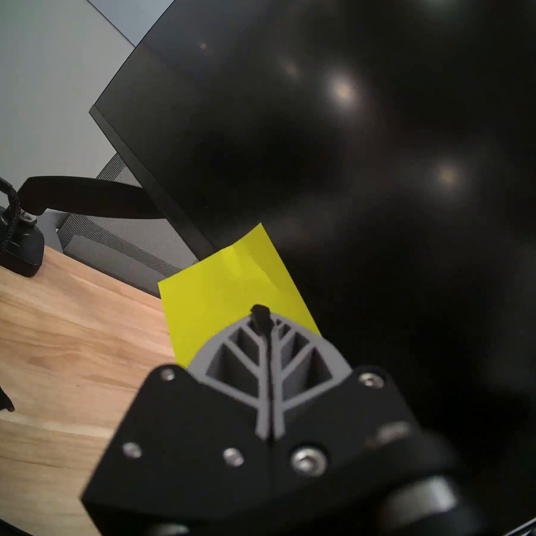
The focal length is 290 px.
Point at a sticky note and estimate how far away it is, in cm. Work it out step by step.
Pixel: (211, 294)
Endpoints: (171, 340), (290, 277)
Size in the image = √((290 − 171)² + (340 − 277)²) = 135 px
Real size ≈ 7.5 cm
Depth = focal length × real size / size in the image = 290 × 7.5 / 135 = 16.1 cm
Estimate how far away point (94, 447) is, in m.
0.23
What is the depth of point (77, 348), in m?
0.32
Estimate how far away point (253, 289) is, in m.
0.16
